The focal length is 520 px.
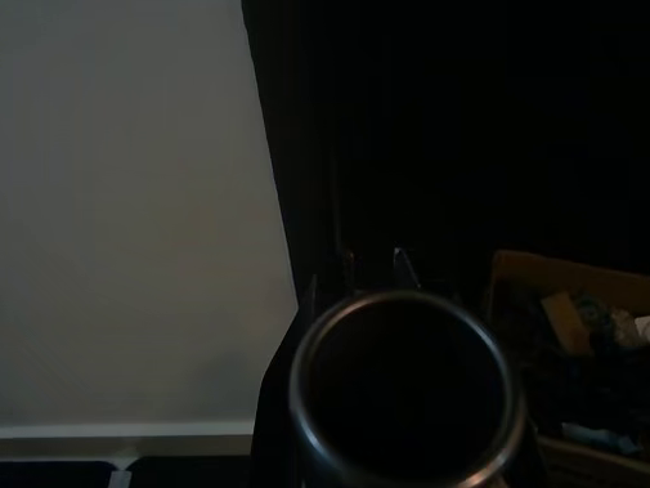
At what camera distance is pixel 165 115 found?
354 millimetres

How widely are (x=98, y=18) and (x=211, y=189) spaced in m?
0.143

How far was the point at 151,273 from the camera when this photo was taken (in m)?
0.489

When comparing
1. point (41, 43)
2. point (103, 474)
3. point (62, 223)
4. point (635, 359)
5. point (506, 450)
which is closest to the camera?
point (506, 450)

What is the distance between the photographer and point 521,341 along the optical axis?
670 mm

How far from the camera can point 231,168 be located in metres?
0.384

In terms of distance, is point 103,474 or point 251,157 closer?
point 251,157

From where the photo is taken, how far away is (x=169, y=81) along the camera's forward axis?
0.334 m

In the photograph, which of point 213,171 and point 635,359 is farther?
point 635,359

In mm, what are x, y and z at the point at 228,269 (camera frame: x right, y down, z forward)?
(-87, 23, 473)

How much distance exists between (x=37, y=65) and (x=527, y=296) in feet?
1.998

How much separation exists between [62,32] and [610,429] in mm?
652

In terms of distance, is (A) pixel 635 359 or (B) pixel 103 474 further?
(B) pixel 103 474

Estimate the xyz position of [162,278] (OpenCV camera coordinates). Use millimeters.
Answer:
(-153, 32, 492)

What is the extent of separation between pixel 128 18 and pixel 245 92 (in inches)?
3.15

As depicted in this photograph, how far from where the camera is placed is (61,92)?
0.347 meters

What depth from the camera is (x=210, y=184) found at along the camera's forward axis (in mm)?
399

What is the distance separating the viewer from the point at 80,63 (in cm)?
33.0

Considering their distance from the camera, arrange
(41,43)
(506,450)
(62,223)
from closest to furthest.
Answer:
(506,450) < (41,43) < (62,223)

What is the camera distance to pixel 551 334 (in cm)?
66.6

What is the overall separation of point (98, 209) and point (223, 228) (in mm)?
104

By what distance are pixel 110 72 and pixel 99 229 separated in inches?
6.41

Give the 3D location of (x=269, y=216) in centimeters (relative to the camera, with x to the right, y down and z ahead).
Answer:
(-4.4, -2.2, 41.8)
